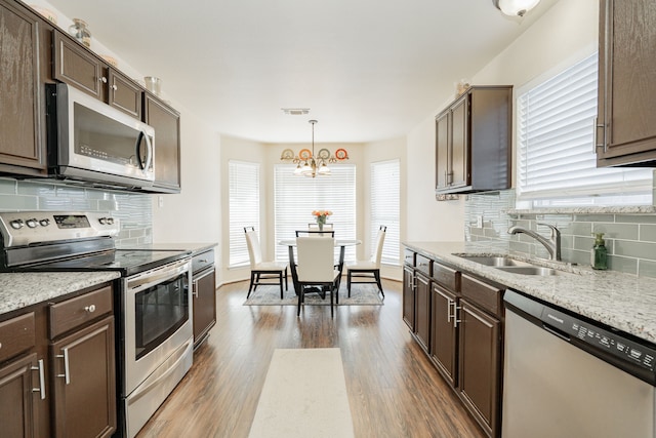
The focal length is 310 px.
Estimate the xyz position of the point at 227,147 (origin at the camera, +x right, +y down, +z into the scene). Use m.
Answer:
(-1.78, -1.26, 5.52)

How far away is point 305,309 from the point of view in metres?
4.11

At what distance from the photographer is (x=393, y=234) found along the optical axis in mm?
5672

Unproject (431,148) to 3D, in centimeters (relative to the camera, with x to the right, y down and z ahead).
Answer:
(141, -97, 429)

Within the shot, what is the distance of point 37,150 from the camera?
1.54m

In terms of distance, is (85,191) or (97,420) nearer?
(97,420)

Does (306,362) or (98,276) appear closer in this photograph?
(98,276)

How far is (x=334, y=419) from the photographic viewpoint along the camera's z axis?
6.43 ft

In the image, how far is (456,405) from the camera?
207 cm

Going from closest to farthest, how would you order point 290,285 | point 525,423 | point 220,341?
point 525,423 < point 220,341 < point 290,285

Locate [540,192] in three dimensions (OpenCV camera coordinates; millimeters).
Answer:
(1491, -187, 2195)

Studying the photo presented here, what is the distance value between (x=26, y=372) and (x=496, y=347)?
1.99m

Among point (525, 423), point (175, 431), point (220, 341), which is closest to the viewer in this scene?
point (525, 423)

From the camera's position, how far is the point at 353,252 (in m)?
6.12

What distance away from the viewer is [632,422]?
868mm

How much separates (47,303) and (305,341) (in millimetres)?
2252

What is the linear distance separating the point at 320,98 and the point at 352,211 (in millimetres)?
2809

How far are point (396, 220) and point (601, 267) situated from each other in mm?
3998

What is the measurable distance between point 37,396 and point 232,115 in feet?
12.4

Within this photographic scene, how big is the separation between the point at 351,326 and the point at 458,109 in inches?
96.1

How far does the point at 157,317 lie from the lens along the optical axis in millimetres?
2020

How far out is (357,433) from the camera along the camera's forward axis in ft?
6.01

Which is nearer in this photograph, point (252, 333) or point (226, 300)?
point (252, 333)
